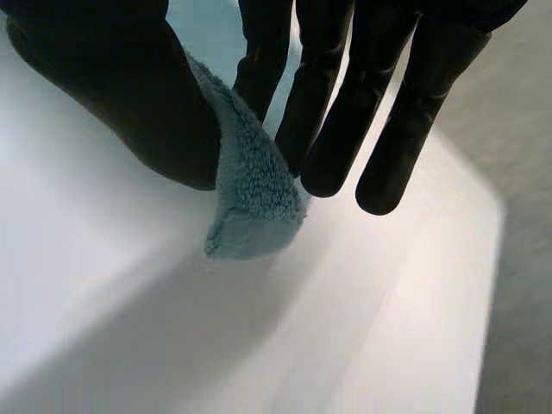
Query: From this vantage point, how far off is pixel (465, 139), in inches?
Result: Depth: 24.7 in.
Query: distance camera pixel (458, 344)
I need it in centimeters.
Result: Somewhere near 37.1 cm.
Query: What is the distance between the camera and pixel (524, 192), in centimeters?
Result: About 61.1 cm.
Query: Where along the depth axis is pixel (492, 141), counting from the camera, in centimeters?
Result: It's roughly 60.4 cm from the lens.
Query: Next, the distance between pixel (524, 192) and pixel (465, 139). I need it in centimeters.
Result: Roughly 14.2 cm in a straight line.
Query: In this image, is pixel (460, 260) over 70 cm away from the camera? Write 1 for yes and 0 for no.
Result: 0
